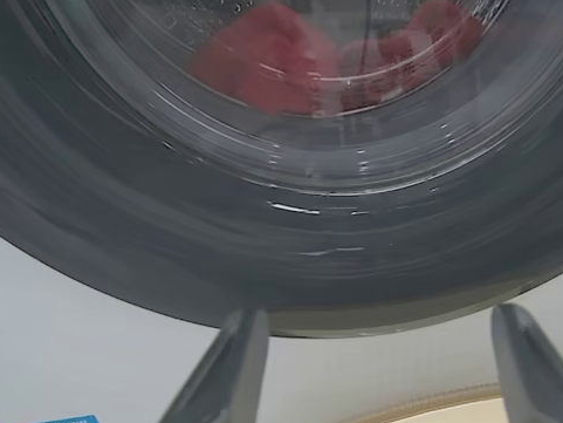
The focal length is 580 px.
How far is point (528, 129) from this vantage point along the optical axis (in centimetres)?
29.6

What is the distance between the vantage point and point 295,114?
38.4cm

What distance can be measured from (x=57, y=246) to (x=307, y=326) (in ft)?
0.462

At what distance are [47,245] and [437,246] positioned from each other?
20.5 cm

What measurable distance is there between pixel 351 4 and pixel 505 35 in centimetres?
9.7

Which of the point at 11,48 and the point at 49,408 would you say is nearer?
the point at 11,48

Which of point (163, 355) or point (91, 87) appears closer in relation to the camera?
point (91, 87)

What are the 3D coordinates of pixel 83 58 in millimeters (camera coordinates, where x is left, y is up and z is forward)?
(98, 76, 306)

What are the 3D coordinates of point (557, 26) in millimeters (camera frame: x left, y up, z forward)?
(-150, 101, 298)

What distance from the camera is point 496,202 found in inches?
12.00

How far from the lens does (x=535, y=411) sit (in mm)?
71

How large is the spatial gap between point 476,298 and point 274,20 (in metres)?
0.214

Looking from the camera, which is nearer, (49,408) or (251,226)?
(251,226)

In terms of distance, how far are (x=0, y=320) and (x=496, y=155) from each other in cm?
31.2

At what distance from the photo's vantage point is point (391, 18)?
36.1 cm

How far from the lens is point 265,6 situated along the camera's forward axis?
1.202ft

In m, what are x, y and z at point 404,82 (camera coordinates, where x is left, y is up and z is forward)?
(-0.080, 0.083, 0.370)

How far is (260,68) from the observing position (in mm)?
384

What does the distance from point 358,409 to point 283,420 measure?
59 millimetres

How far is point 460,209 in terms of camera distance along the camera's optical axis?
0.311m

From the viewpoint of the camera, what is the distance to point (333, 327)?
344 mm
